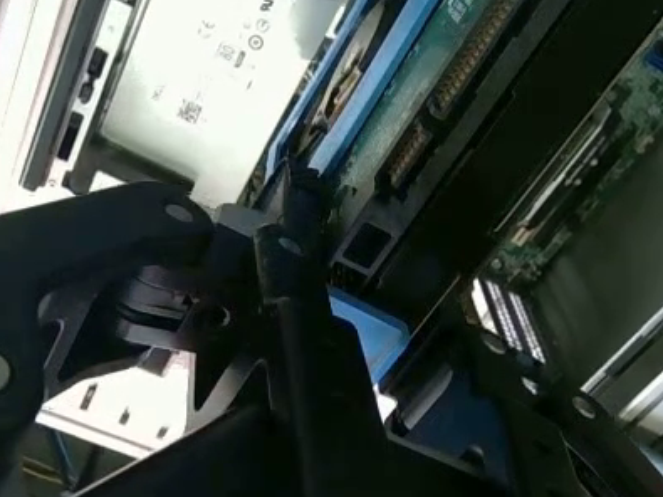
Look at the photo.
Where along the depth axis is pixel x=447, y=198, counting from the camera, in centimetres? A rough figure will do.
12 cm
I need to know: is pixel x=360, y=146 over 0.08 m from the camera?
Yes
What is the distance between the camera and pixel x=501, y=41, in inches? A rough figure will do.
4 in
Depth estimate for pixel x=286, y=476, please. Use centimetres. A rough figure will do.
7 cm
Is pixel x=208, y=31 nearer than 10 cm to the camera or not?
No
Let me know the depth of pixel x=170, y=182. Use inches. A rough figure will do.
13 in
